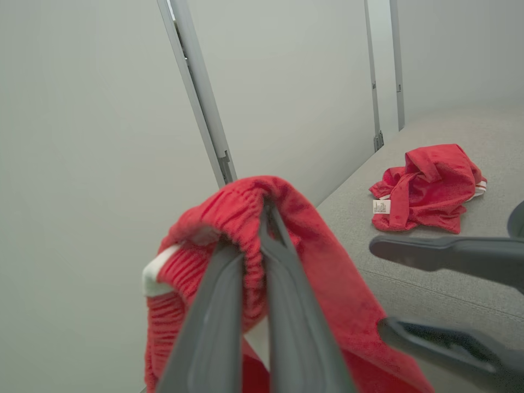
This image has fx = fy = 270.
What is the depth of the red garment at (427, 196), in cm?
45.1
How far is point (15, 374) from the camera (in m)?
0.441
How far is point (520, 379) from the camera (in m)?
0.065
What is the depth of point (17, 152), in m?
0.425
